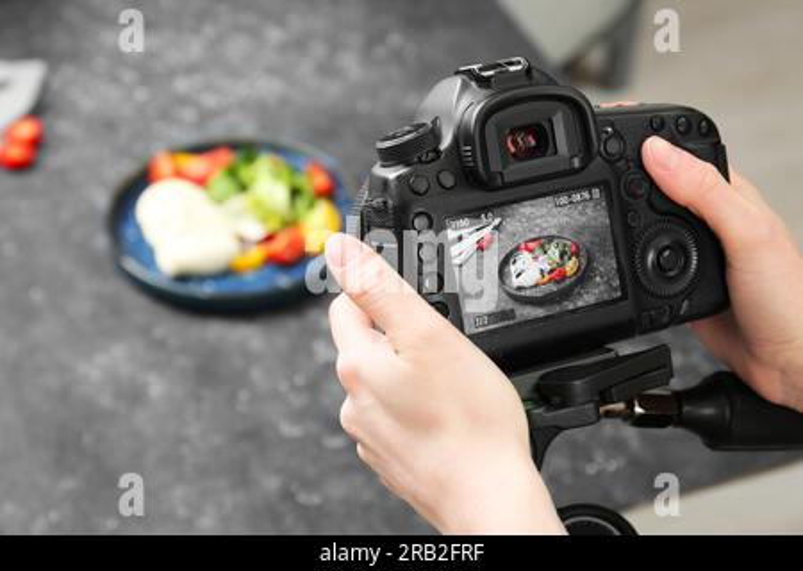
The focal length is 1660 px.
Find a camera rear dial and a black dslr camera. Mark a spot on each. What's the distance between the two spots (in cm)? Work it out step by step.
Camera rear dial: at (666, 257), depth ≈ 71.0 cm
Black dslr camera: at (543, 215), depth ≈ 68.3 cm
Difference across the image ≈ 5.8 cm
Depth difference = 71.0 - 68.3 = 2.7 cm
Distance = sqrt(difference across the image^2 + depth difference^2) = sqrt(5.8^2 + 2.7^2) = 6.4 cm
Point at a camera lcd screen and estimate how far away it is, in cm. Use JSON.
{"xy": [534, 259], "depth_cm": 68.4}
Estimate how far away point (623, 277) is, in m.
0.70
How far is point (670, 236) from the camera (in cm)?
71.2
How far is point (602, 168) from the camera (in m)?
0.70
